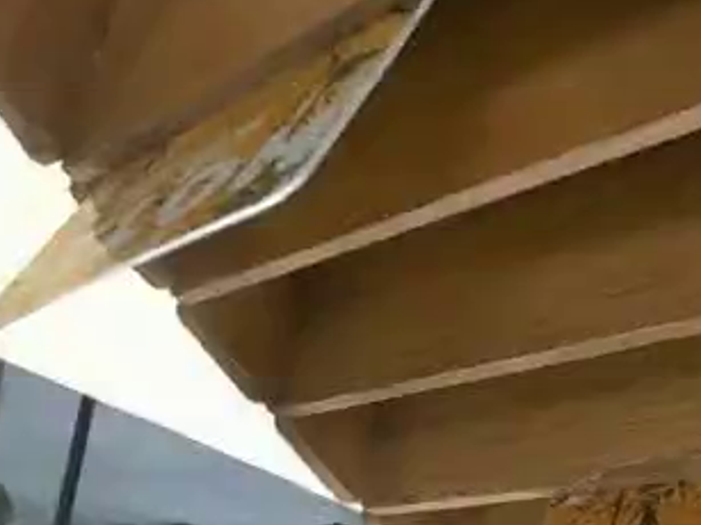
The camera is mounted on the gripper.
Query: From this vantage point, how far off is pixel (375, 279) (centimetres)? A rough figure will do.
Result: 16 centimetres
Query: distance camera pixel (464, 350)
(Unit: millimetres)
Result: 141 millimetres
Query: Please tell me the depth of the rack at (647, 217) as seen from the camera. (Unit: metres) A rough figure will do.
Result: 0.13 metres
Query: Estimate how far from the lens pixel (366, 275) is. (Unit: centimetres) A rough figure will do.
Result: 16 centimetres
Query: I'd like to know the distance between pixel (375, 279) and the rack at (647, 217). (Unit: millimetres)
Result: 42 millimetres
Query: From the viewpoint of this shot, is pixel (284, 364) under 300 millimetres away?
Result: Yes
